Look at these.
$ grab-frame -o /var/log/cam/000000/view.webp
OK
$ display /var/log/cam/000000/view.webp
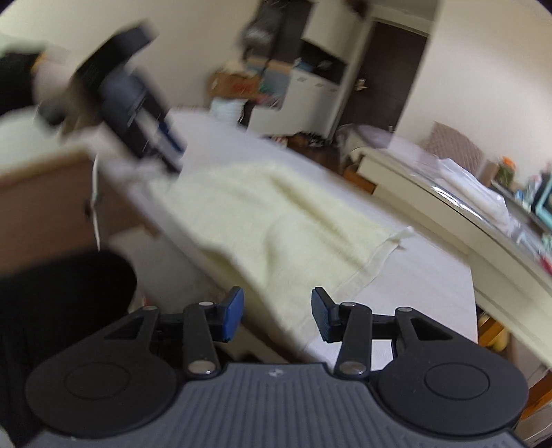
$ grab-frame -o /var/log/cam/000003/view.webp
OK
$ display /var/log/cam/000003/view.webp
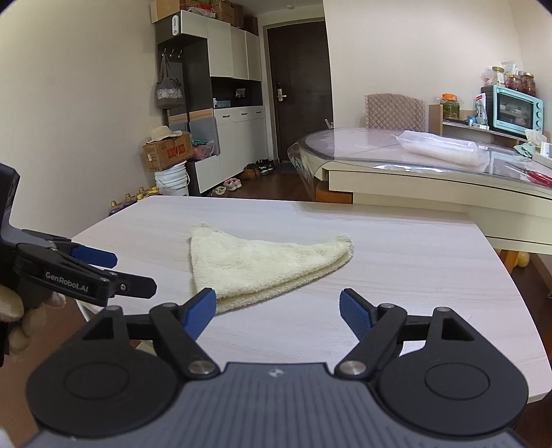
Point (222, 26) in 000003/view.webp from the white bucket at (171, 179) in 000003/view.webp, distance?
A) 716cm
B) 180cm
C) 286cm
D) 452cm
B)
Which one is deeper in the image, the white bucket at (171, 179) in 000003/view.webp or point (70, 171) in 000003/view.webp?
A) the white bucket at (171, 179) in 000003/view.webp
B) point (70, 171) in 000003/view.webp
A)
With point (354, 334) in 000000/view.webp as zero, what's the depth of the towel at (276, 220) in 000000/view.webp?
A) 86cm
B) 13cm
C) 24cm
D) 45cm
C)
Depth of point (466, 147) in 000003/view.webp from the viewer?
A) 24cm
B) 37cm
B)
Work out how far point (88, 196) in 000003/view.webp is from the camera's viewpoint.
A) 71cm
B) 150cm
B)
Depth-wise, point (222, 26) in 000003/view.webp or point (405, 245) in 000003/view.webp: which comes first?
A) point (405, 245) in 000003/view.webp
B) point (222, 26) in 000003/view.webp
A)
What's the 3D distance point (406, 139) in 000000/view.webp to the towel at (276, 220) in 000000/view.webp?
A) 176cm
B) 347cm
A)
